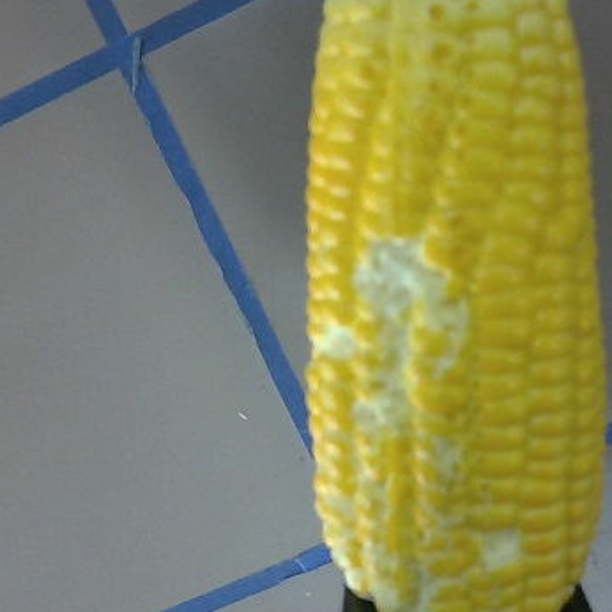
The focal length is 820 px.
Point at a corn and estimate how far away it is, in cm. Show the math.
Position in the image: (455, 370)
Edges: (310, 321), (598, 321)
Apparent size = 598 - 310 = 288 px
Real size ≈ 4.1 cm
Distance from the camera = focal length * real size / apparent size = 820 * 4.1 / 288 = 11.7 cm
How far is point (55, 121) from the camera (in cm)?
35.1
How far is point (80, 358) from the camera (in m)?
0.372
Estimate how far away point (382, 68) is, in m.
0.106
